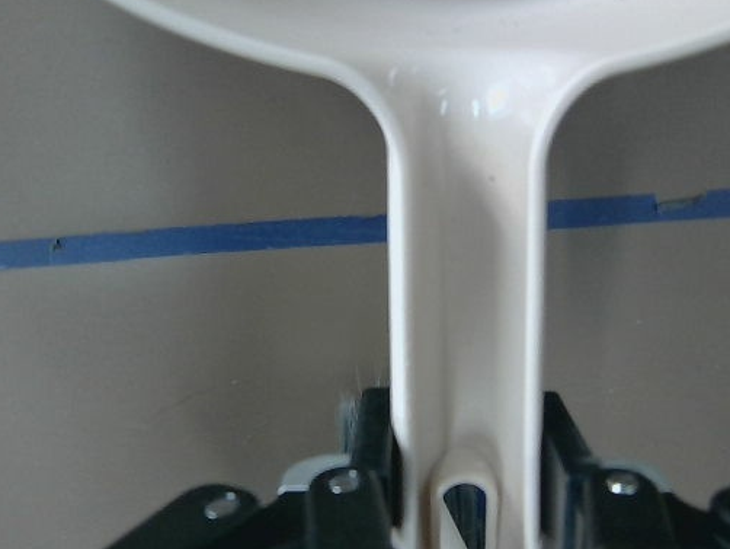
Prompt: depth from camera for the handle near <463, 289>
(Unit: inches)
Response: Depth: 5.6 inches.

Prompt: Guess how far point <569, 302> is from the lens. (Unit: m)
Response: Around 0.217 meters.

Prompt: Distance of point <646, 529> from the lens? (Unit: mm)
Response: It's 89 millimeters away.

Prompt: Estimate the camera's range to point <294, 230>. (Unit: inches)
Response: About 8.3 inches from the camera.

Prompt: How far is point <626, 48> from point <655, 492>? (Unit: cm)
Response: It's about 11.0 centimeters.

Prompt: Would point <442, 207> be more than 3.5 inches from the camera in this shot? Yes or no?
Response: Yes

